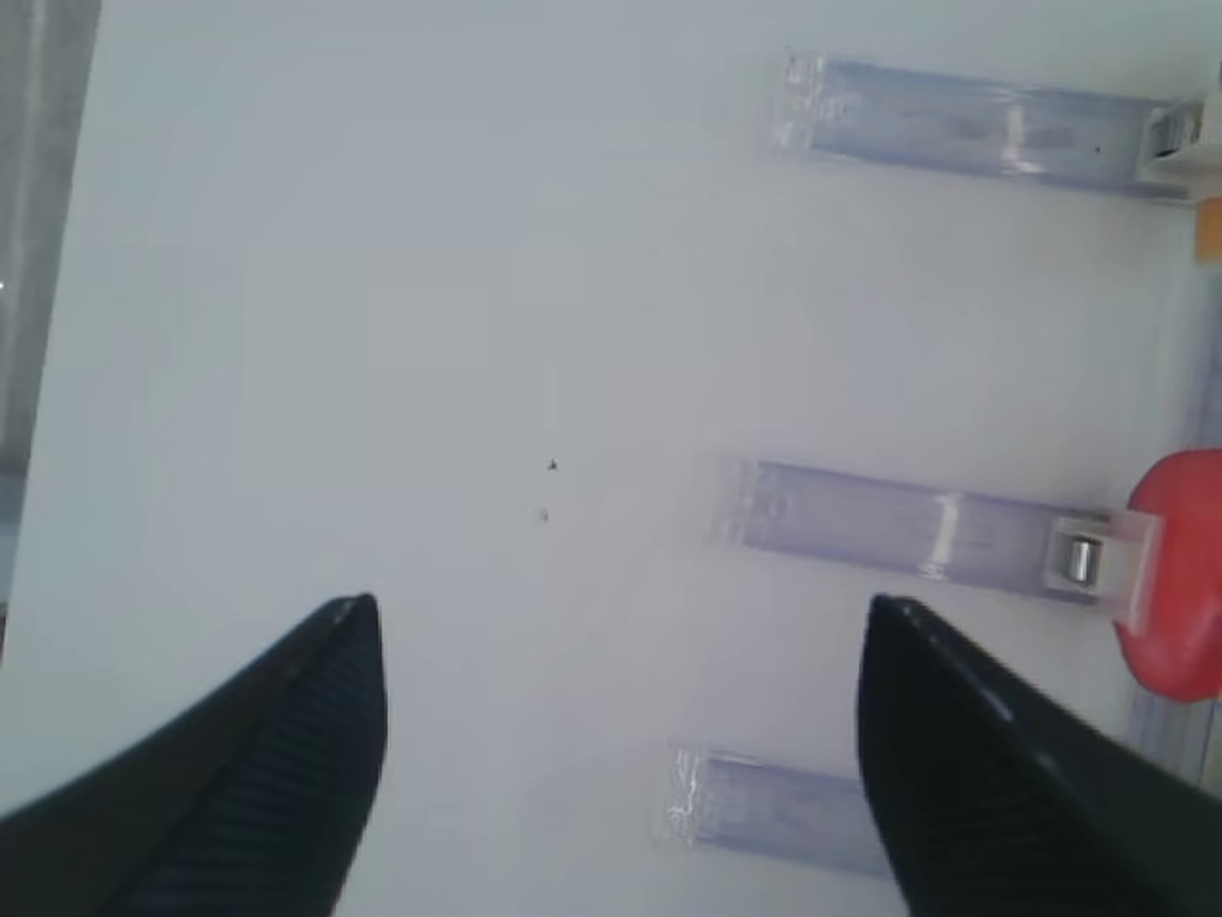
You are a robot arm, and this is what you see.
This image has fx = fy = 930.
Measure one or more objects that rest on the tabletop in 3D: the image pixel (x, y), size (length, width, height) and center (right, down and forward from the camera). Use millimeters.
1. clear plastic holder: [1077, 556]; [131, 37, 51]; [110, 26, 330] mm

